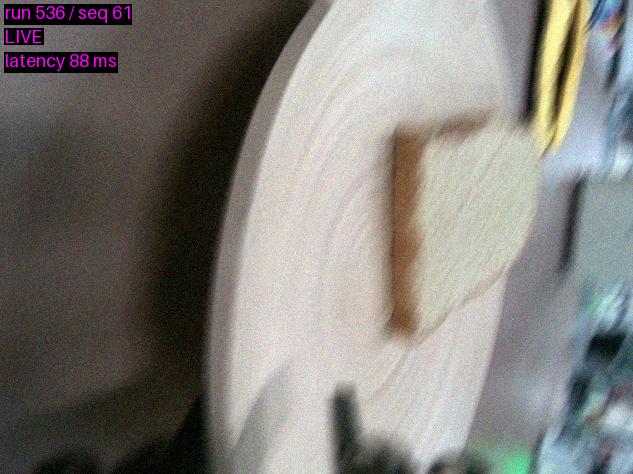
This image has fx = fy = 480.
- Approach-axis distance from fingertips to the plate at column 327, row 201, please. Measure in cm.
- 4.1 centimetres
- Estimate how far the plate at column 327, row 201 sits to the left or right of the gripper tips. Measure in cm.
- Right: 1.9 centimetres
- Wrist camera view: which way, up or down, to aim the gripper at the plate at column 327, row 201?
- Up
